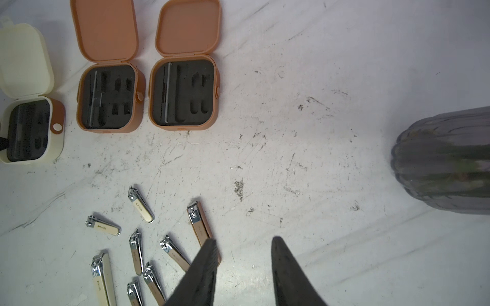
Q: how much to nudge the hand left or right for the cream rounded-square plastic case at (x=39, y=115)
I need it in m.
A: Should be 0.358 meters left.
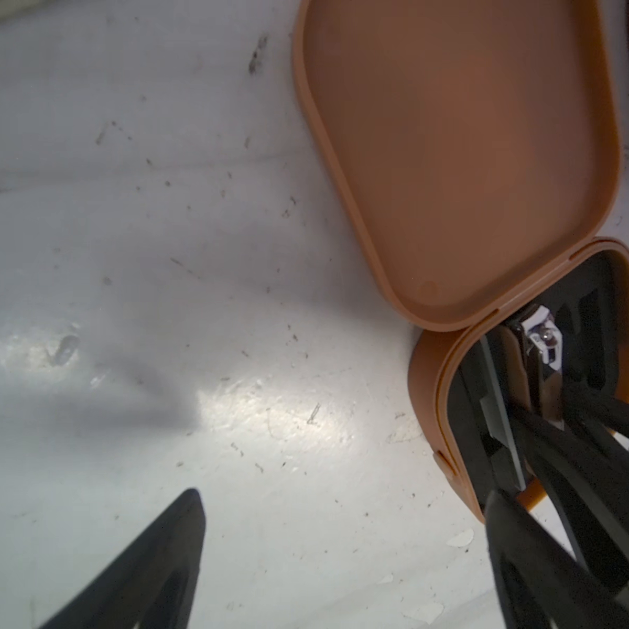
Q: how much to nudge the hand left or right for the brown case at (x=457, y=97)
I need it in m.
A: Should be 0.034 meters right.
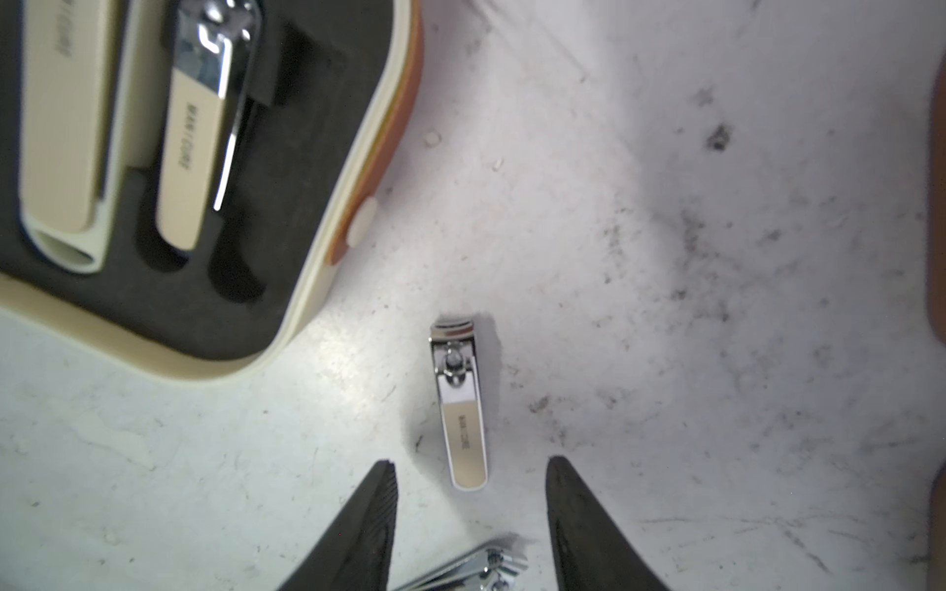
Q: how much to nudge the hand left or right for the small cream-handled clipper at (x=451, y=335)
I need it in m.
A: Should be 0.005 meters left.
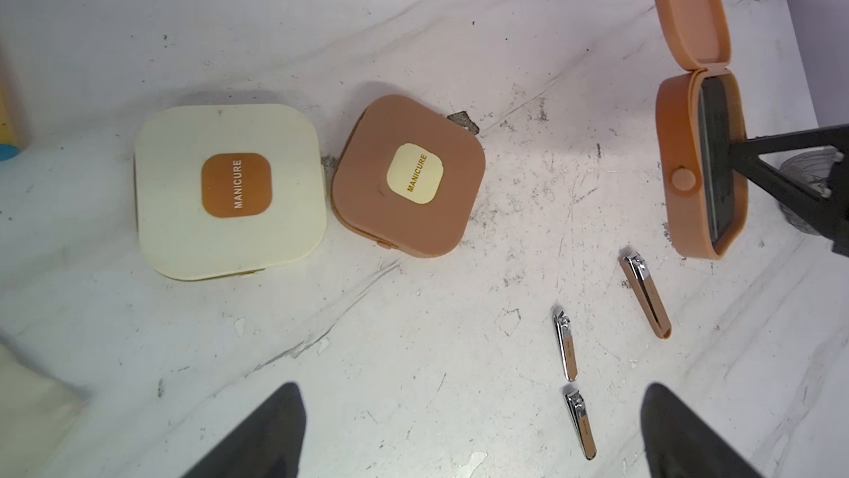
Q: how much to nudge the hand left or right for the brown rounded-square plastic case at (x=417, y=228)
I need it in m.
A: Should be 0.047 meters left.
